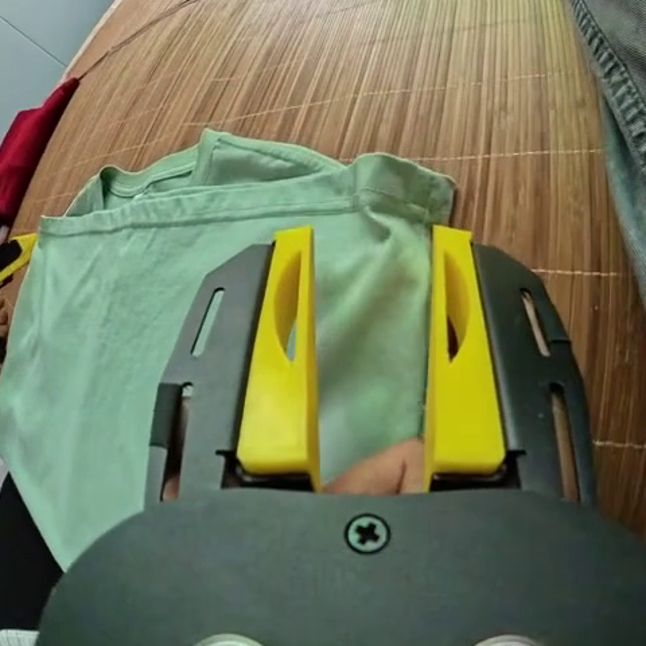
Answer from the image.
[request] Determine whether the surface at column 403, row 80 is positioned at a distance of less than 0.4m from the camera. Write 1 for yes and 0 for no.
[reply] 1
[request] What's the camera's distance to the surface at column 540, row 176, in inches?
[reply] Roughly 6in.
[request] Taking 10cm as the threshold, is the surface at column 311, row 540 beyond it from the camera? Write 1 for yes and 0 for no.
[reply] 0
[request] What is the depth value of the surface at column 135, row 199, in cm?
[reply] It's roughly 35cm from the lens.
